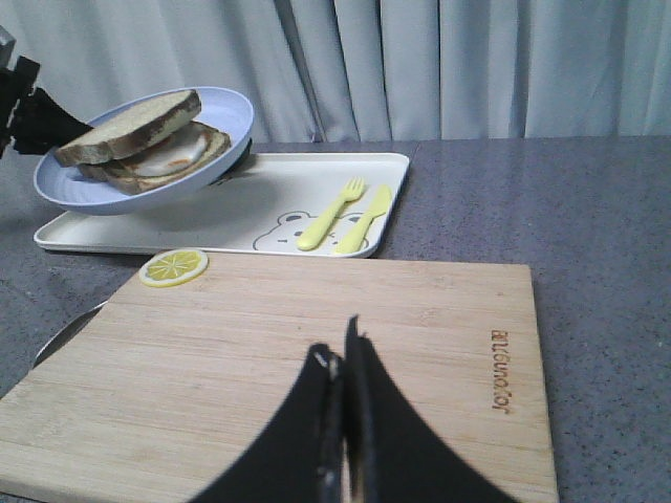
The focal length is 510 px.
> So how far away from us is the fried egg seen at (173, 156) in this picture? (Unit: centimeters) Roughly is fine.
49 cm.
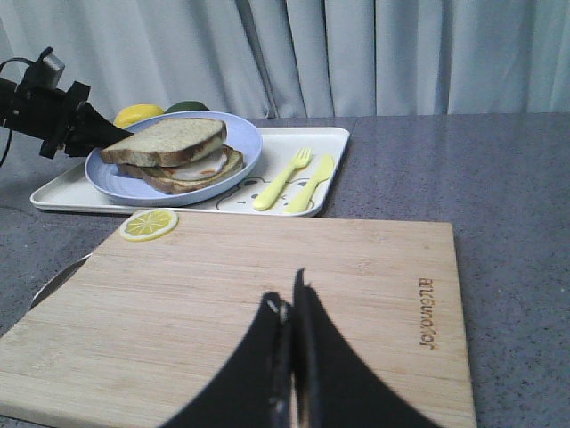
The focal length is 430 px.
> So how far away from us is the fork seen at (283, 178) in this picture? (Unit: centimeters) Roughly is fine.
52 cm.
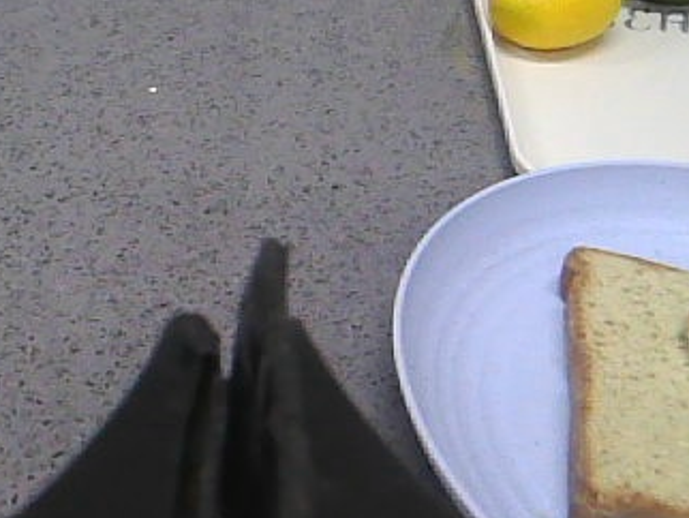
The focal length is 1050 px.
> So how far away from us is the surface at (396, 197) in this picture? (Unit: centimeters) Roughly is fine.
44 cm.
